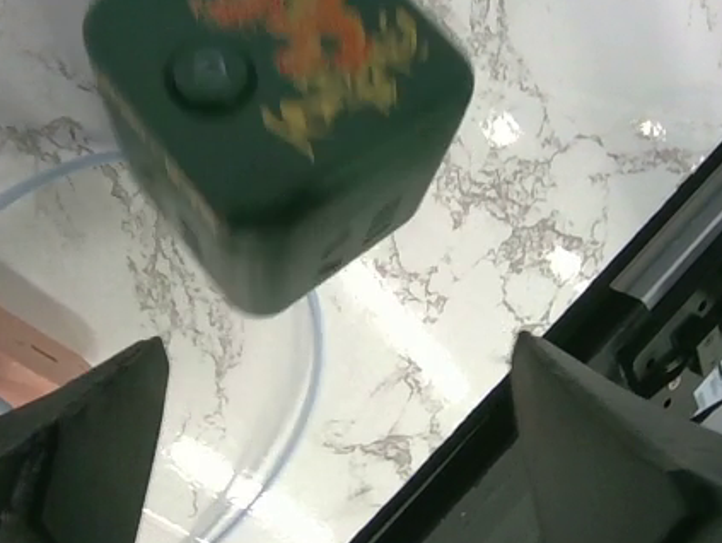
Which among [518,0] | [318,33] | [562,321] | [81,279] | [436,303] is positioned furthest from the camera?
[562,321]

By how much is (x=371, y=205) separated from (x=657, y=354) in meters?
0.252

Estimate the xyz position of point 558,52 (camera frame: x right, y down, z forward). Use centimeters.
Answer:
(6.9, -7.7, 23.5)

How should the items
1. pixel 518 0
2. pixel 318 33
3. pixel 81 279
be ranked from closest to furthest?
pixel 318 33 < pixel 81 279 < pixel 518 0

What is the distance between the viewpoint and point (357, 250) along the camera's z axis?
0.495ft

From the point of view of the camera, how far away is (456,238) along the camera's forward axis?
0.797ft

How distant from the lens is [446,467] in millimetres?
301

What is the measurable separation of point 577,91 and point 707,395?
230mm

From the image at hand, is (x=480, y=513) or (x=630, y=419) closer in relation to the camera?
(x=630, y=419)

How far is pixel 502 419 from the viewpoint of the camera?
1.014 ft

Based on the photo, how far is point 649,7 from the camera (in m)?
0.250

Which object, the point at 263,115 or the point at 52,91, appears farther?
the point at 52,91

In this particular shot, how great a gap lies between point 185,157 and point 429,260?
0.462ft

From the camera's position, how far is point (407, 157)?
0.125 m

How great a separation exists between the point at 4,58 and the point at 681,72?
0.249 metres

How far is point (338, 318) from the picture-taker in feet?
0.749

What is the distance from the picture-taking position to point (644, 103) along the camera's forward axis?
0.270 m

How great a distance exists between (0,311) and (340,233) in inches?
3.68

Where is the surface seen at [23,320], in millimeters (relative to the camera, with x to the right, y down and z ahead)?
(-88, 13, 171)

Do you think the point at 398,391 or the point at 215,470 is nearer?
the point at 215,470

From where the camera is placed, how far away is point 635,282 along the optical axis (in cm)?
32.6

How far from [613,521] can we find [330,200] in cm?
6.6

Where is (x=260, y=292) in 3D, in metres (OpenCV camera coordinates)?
(-0.020, 0.004, 0.136)
